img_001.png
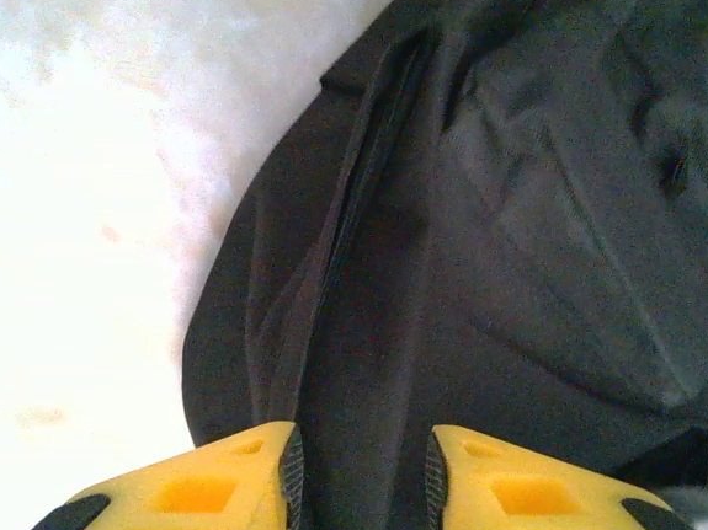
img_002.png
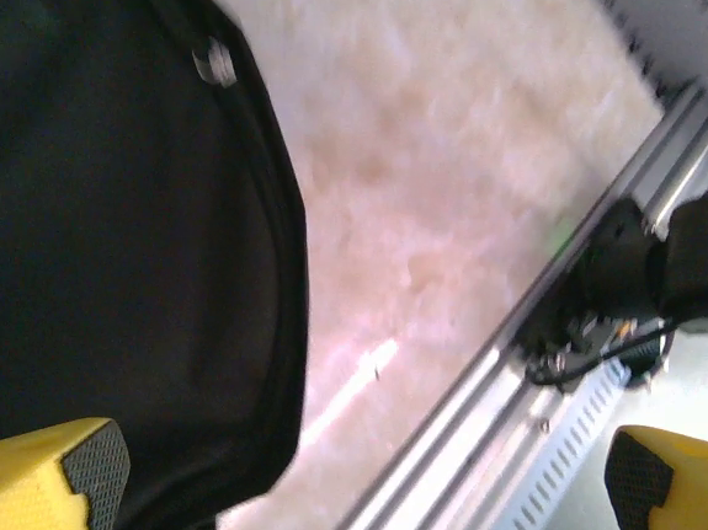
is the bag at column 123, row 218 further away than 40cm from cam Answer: Nope.
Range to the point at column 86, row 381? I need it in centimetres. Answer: 23.3
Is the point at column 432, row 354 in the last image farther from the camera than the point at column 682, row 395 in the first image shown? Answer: Yep.
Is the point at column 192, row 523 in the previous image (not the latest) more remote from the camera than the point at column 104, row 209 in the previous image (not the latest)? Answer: Nope.
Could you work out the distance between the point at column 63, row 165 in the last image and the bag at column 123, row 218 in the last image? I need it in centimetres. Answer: 3.5
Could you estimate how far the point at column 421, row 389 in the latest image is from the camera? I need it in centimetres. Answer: 33.2
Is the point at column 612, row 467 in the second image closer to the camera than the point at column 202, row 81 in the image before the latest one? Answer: Yep.
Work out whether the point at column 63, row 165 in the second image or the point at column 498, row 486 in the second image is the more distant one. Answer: point at column 498, row 486 in the second image
